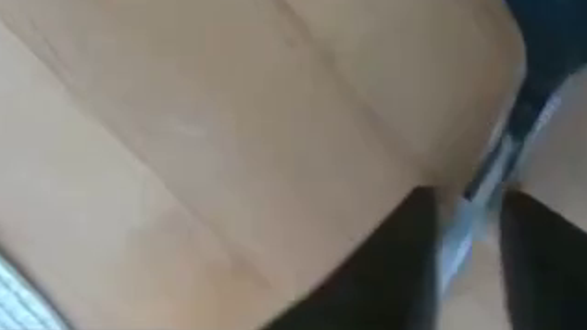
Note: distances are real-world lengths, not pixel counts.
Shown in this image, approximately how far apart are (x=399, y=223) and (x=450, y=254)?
0.75 inches

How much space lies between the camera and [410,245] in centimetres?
8.1

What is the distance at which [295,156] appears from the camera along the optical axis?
0.344ft

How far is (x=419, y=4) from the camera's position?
0.085m

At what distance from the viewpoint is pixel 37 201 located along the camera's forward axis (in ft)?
0.440

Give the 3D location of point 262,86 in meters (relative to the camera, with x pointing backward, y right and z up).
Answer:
(-0.101, -0.005, 0.013)

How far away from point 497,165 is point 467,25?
2.2 centimetres

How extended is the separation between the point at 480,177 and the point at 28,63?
0.084 m

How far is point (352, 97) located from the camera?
9.5 centimetres

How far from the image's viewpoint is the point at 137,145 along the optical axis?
11.7 centimetres

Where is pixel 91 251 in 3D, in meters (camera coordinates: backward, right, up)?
(-0.135, -0.040, -0.017)

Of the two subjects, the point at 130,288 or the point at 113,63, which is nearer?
the point at 113,63

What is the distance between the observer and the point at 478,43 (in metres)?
0.084

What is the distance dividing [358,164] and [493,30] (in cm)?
3.2

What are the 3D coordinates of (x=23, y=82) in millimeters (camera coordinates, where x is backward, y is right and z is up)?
(-121, -49, 15)

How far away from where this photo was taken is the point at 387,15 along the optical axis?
8.7cm

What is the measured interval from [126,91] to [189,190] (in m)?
0.021

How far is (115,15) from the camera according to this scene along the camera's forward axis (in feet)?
0.350

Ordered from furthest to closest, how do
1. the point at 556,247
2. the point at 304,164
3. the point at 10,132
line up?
the point at 10,132
the point at 304,164
the point at 556,247

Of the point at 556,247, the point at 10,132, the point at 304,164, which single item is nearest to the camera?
the point at 556,247

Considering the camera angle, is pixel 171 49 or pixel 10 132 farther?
pixel 10 132

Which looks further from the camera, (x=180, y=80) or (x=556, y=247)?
(x=180, y=80)
